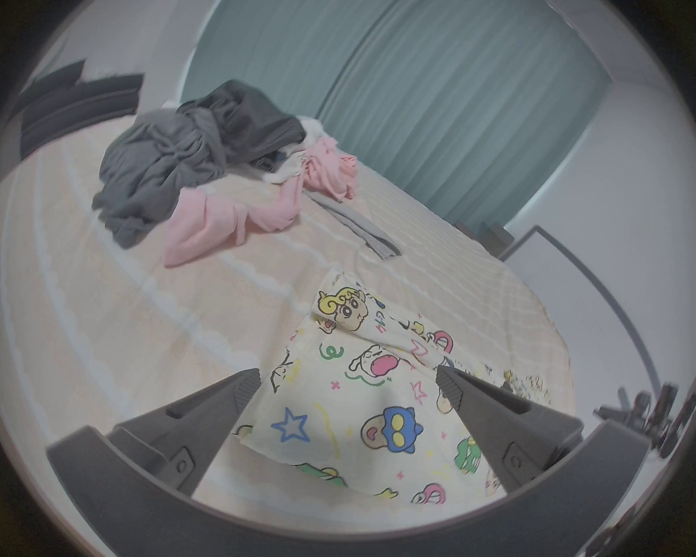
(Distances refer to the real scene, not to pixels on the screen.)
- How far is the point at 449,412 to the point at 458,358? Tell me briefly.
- Approximately 7.9 centimetres.
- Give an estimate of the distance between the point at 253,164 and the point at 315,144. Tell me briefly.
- Roughly 13.6 centimetres.
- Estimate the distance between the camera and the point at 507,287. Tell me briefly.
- I'd say 63.5 centimetres.
